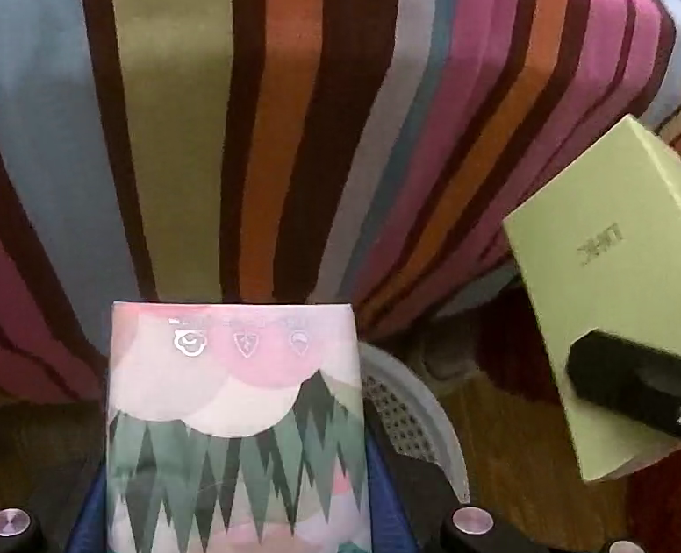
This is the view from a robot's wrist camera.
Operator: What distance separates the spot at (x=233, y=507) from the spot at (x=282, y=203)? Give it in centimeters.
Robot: About 13.9 cm.
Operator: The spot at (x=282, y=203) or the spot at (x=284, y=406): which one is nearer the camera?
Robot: The spot at (x=284, y=406).
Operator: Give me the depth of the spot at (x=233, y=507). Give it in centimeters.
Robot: About 8.4 cm.
